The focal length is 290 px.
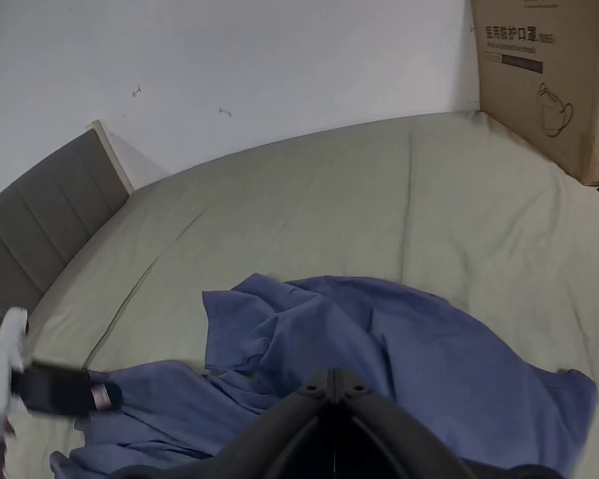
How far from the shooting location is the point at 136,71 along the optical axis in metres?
0.887

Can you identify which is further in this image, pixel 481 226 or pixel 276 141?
pixel 276 141

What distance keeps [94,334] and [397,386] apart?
0.529 m

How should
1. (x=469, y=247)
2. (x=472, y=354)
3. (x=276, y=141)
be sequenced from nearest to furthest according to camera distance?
(x=472, y=354), (x=469, y=247), (x=276, y=141)

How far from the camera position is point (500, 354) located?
0.658 feet

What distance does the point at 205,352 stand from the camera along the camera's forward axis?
332mm

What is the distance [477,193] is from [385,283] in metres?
0.280

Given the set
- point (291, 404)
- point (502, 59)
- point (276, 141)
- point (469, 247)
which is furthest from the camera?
point (276, 141)

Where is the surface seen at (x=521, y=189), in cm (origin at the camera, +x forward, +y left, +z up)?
(40.6, -39.4, 9.6)

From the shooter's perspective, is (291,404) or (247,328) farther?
(247,328)

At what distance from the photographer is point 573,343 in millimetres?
189

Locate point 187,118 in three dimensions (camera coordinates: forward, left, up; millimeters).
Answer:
(1002, 438, 466)

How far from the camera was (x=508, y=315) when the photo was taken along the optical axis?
246mm

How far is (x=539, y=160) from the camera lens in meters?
0.467

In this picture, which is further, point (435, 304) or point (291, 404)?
point (435, 304)

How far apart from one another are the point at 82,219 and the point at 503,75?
1.488 m

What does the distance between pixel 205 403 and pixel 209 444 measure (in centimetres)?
4.5

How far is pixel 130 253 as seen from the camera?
0.646m

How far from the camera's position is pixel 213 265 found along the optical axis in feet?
1.595

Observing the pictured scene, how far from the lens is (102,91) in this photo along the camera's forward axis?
3.064 feet

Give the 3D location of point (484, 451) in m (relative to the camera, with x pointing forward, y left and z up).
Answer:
(0.144, -0.136, -0.160)

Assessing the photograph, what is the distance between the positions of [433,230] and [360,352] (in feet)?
0.773

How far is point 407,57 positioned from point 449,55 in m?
0.150
